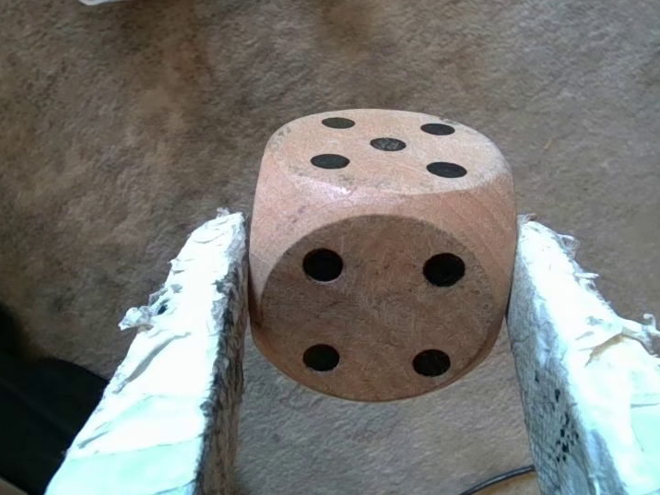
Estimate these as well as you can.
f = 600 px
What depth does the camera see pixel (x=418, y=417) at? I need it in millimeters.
Its depth is about 541 mm.
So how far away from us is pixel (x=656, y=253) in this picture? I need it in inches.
19.7 in, roughly.
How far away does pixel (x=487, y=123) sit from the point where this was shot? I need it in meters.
I'd estimate 0.470 m.
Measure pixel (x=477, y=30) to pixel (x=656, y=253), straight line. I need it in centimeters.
It comes to 23.8 cm.
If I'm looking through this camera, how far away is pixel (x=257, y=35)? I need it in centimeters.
Close to 45.7 cm.
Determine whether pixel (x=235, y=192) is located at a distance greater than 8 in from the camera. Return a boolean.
true
